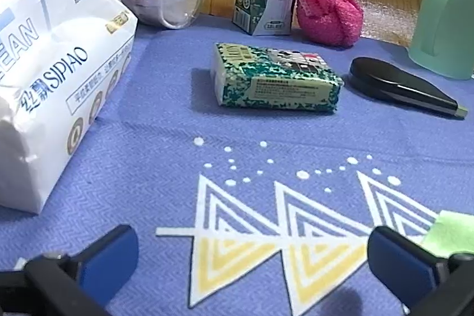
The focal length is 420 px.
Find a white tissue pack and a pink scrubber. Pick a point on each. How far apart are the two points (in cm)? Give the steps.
White tissue pack: pixel (13, 81), depth ~ 14.3 cm
Pink scrubber: pixel (330, 13), depth ~ 37.6 cm
Difference in the image plane ~ 18.8 cm
Depth difference = 37.6 - 14.3 = 23.3 cm
Straight-line distance = sqrt(difference in the image plane**2 + depth difference**2) = sqrt(18.8**2 + 23.3**2) = 29.9 cm
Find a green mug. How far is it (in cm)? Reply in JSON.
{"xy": [453, 24], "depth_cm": 36.6}
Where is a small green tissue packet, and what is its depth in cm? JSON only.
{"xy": [276, 81], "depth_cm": 24.7}
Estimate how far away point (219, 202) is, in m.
0.185
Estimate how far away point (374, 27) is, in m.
0.453
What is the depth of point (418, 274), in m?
0.102
